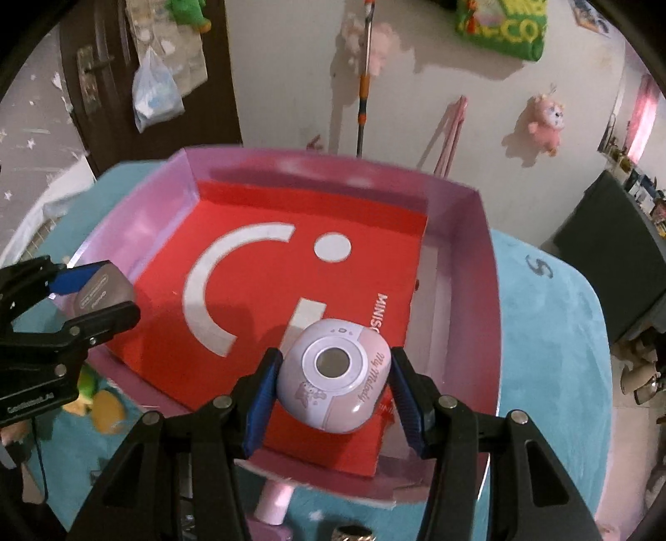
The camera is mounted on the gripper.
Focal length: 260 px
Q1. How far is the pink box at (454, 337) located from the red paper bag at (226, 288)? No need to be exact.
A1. It's about 7 inches.

